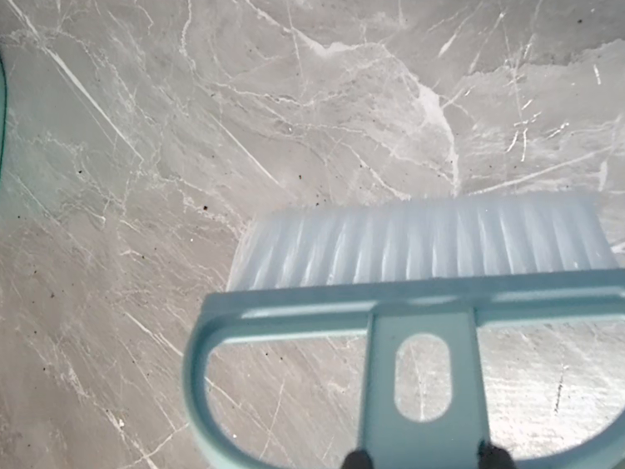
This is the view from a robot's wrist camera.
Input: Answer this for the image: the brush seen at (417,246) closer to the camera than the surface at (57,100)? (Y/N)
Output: Y
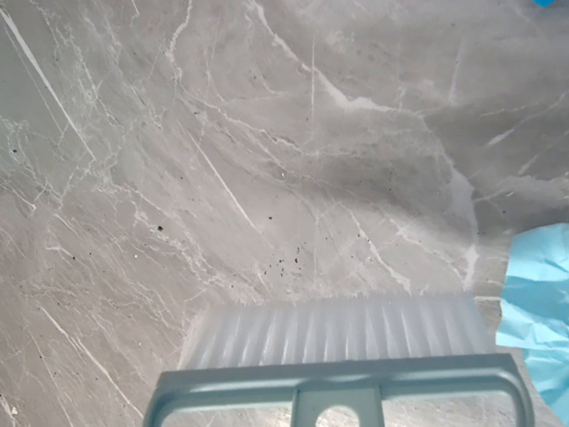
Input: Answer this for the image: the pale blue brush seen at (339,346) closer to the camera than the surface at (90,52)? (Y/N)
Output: Y
